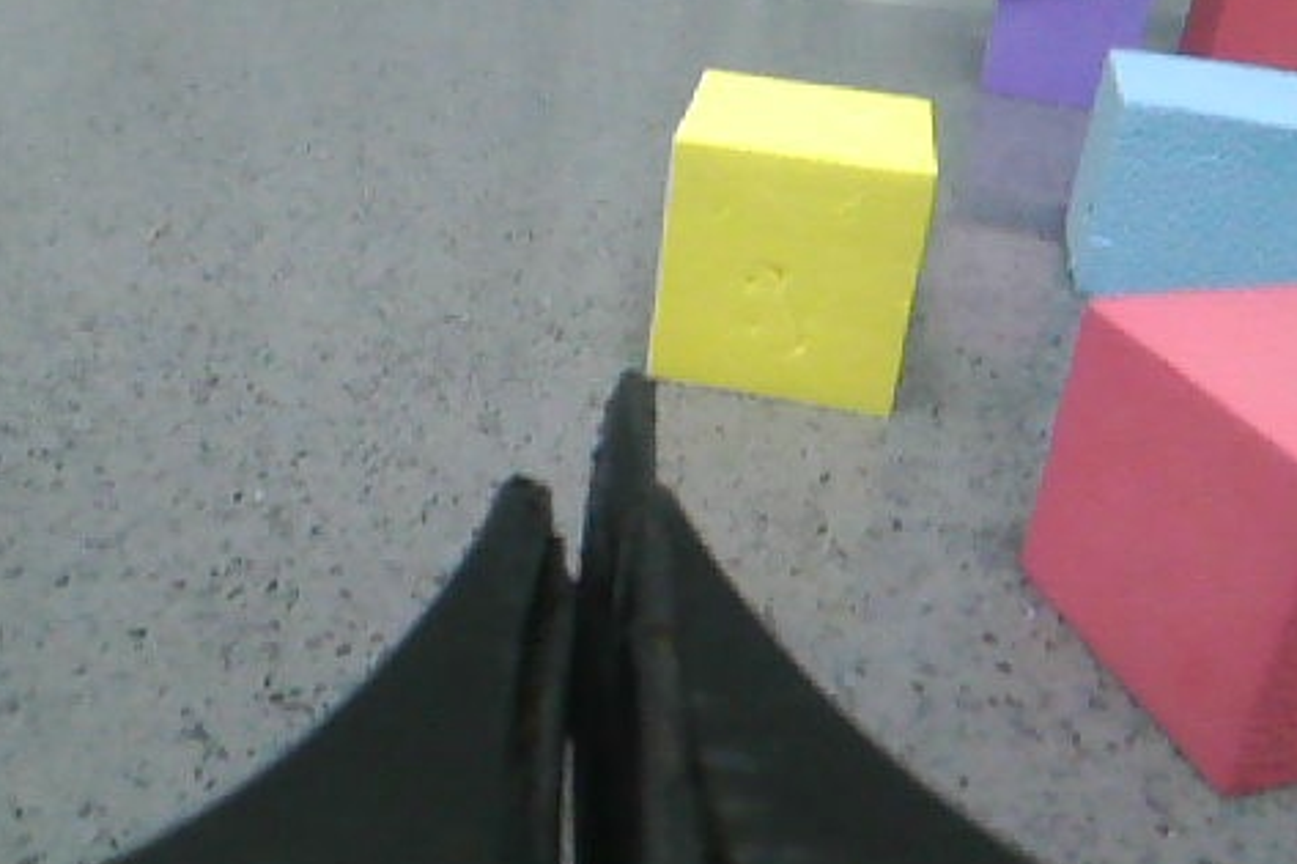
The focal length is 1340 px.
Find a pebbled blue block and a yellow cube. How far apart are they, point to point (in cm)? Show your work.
Pebbled blue block: pixel (1202, 171), depth: about 37.8 cm
Yellow cube: pixel (791, 240), depth: about 31.1 cm
Difference across the image: about 12.6 cm
Depth difference = 37.8 - 31.1 = 6.7 cm
Total distance = sqrt(difference across the image^2 + depth difference^2) = sqrt(12.6^2 + 6.7^2) = 14.3 cm
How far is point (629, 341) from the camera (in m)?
0.349
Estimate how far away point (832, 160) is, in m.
0.302
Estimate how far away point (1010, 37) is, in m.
0.580
